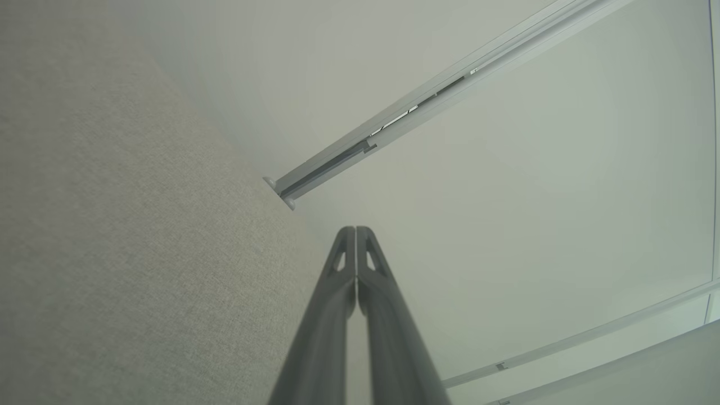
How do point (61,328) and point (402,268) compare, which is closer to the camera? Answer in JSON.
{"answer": "point (61,328)"}

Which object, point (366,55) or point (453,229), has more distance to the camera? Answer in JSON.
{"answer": "point (453,229)"}

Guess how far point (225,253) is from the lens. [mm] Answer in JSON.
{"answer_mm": 243}

